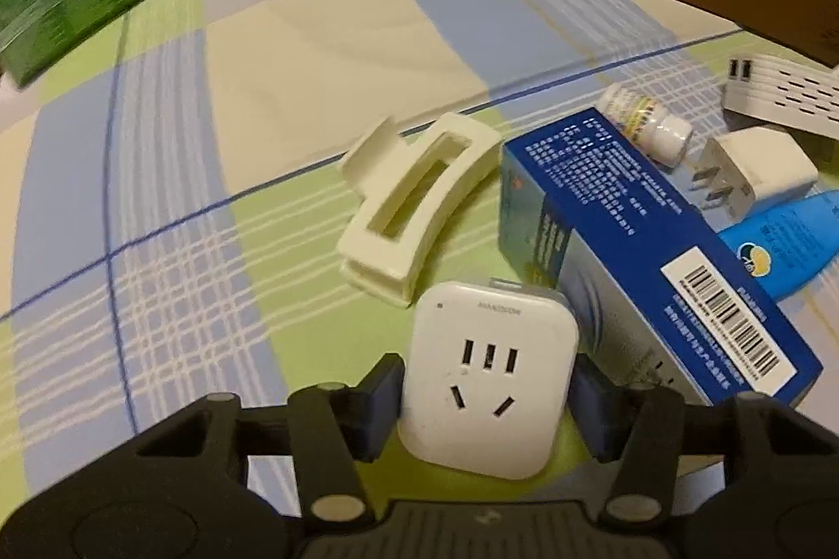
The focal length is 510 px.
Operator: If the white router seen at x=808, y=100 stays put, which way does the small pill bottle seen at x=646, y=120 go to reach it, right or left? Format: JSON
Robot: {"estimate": "right"}
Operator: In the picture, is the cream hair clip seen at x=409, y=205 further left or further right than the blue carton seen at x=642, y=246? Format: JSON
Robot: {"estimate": "left"}
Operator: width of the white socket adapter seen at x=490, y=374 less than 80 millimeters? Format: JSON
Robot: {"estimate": true}
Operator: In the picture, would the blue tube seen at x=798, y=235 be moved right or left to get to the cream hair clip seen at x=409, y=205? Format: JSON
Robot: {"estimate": "left"}
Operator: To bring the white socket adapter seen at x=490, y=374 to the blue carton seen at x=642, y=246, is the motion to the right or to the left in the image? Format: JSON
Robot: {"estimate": "right"}
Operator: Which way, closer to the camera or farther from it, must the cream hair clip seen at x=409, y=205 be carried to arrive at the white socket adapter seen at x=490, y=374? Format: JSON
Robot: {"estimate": "closer"}
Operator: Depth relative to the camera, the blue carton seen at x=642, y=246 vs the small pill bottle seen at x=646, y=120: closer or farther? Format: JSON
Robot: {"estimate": "closer"}
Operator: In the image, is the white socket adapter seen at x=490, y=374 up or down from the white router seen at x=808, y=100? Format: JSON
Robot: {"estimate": "down"}
